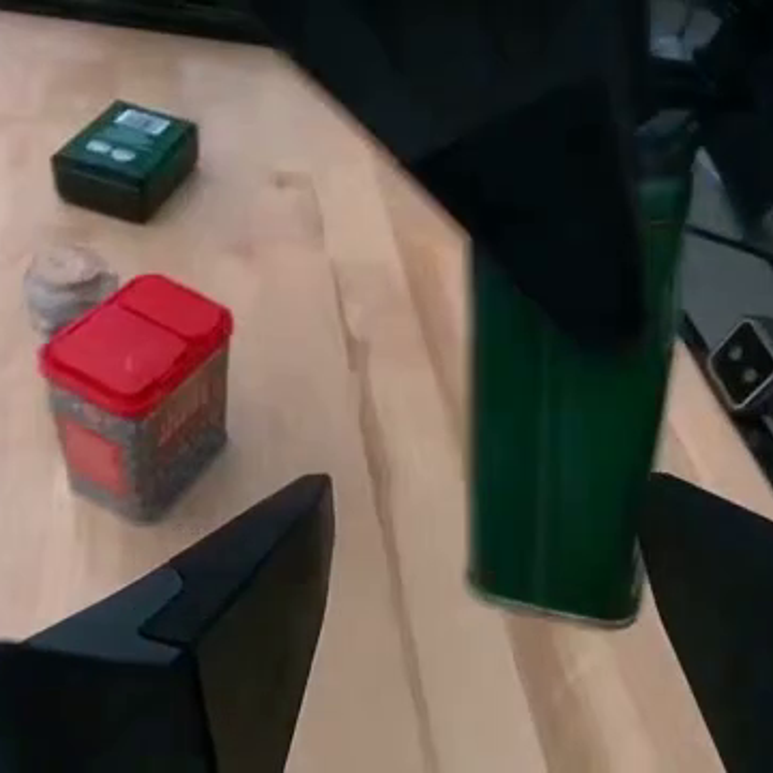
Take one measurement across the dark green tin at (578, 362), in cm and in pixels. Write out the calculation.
Actual size ≈ 3.0 cm
Edges: (474, 353), (669, 371)
Size in pixels = √((669 − 474)² + (371 − 353)²) = 196 px
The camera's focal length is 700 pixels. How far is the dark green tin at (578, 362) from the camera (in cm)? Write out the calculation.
Distance = focal length × actual size ÷ size in pixels = 700 × 3.0 ÷ 196 = 10.7 cm
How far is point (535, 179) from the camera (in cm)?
9.0
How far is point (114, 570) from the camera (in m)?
0.28
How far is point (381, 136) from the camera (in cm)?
9.0
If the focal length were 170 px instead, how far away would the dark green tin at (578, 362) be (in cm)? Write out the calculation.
Distance = focal length × actual size ÷ size in pixels = 170 × 3.0 ÷ 196 = 2.6 cm
